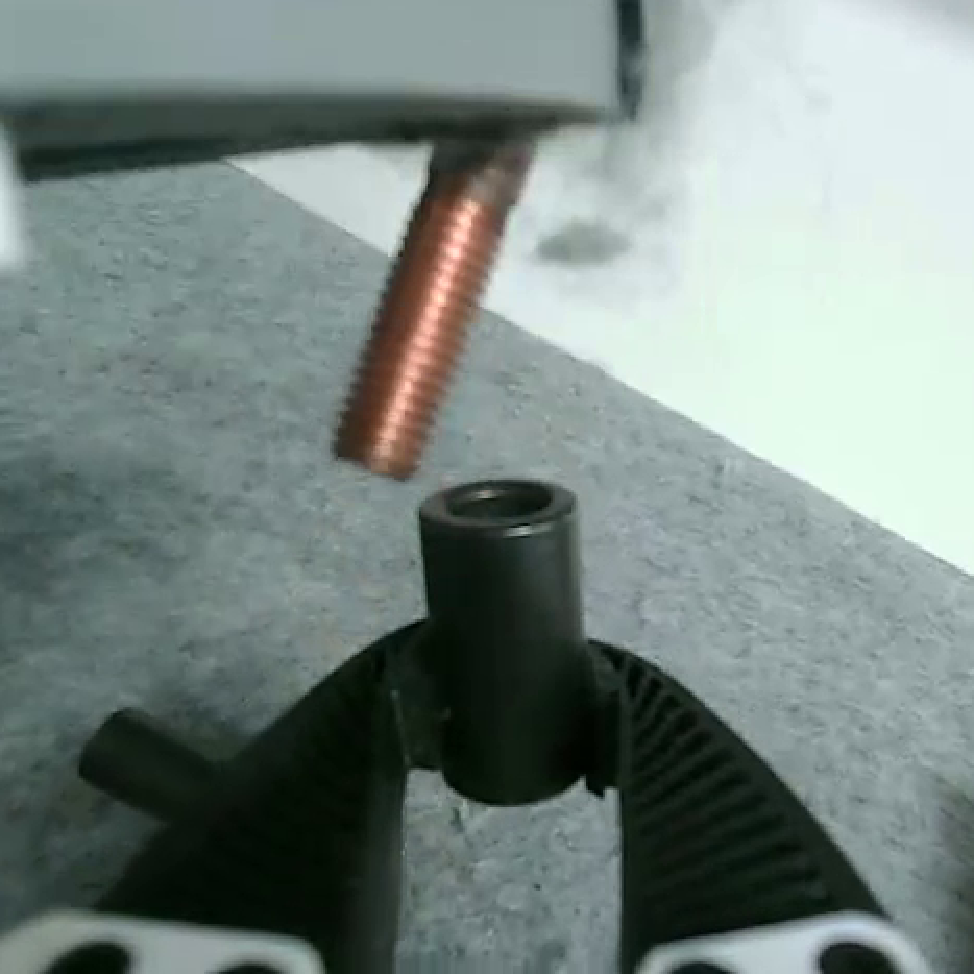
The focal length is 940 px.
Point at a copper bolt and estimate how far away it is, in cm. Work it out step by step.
Pixel: (447, 253)
Edges: (370, 467), (487, 144)
Size in pixels = √((487 − 370)² + (467 − 144)²) = 344 px
True size ≈ 3.2 cm
Depth = focal length × true size / size in pixels = 940 × 3.2 / 344 = 8.7 cm
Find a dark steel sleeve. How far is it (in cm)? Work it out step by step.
Pixel: (507, 651)
Edges: (491, 483), (523, 801)
Size in pixels = √((523 − 491)² + (801 − 483)²) = 320 px
True size ≈ 3.9 cm
Depth = focal length × true size / size in pixels = 940 × 3.9 / 320 = 11.5 cm
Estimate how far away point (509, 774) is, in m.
0.112
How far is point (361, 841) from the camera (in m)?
0.086
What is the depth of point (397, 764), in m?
0.104
